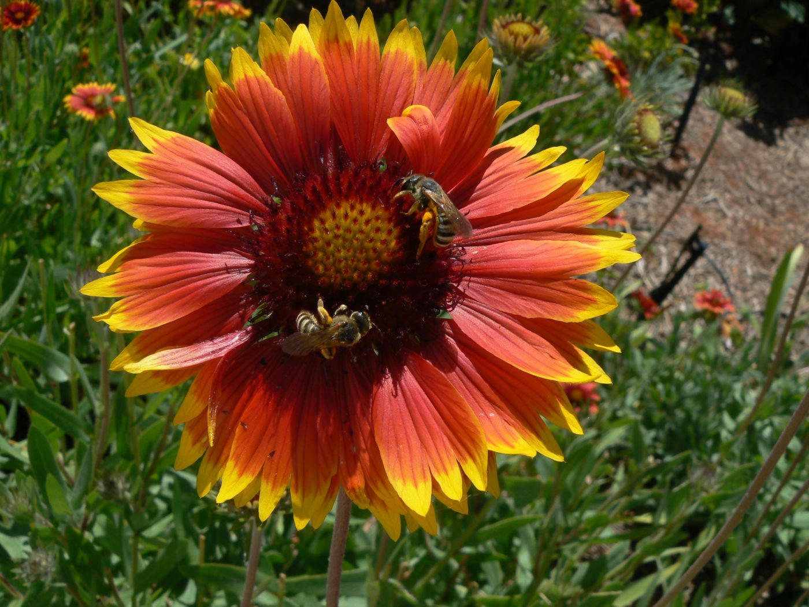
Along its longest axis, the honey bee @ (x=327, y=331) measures 1.3 cm.
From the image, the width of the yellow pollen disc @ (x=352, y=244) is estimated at 1.4 cm.
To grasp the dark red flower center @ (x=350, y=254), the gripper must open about 3.3 cm.
